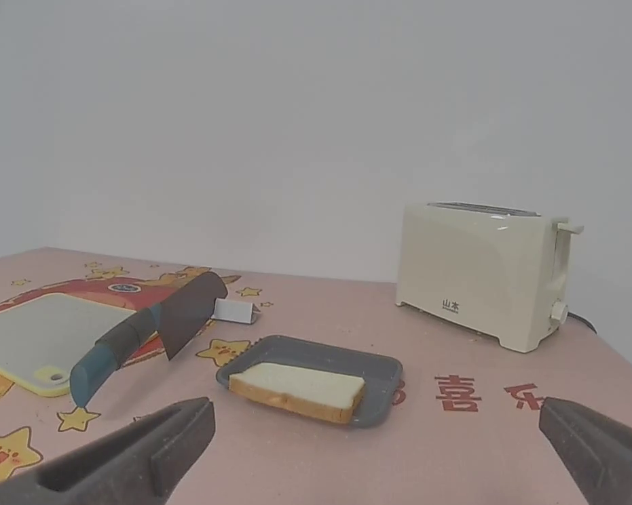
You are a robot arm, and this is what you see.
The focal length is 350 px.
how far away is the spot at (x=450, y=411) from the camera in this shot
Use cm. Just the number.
27.7
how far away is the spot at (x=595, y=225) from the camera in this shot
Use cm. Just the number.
52.4
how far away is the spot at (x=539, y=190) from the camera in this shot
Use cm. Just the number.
54.4
